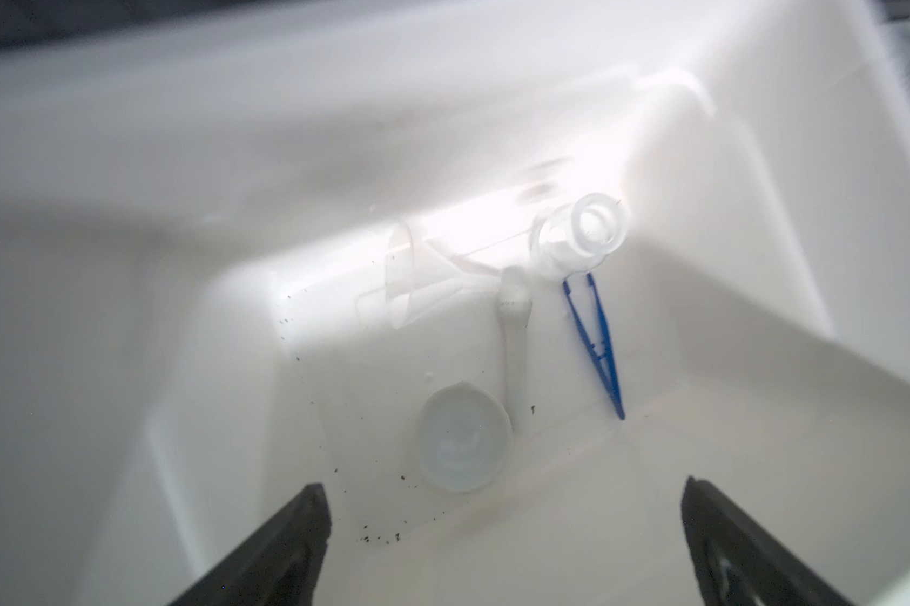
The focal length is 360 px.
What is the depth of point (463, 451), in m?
0.259
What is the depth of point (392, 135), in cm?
15.5
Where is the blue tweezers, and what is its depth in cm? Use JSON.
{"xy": [611, 379], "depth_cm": 28.3}
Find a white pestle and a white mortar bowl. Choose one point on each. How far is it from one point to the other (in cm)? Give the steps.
White pestle: at (514, 336), depth ≈ 27.3 cm
White mortar bowl: at (462, 442), depth ≈ 25.9 cm
Gap in the image plane ≈ 7.9 cm
Depth gap = 27.3 - 25.9 = 1.4 cm
Straight-line distance = √(gap in the image plane² + depth gap²) = √(7.9² + 1.4²) = 8.0 cm
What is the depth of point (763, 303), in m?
0.216
